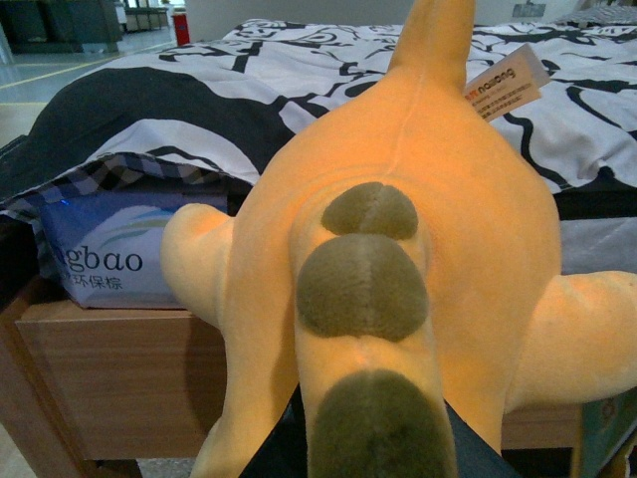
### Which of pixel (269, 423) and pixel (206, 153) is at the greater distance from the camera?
Looks like pixel (206, 153).

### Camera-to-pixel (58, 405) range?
About 34.0 centimetres.

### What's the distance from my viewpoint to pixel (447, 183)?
It's 12.1 centimetres away.

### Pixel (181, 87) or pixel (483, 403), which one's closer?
Pixel (483, 403), it seems.

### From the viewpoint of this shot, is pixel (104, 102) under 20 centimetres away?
no

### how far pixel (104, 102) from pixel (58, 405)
~26.2 centimetres

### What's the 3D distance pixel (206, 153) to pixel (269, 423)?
Around 18.1 centimetres, point to point.

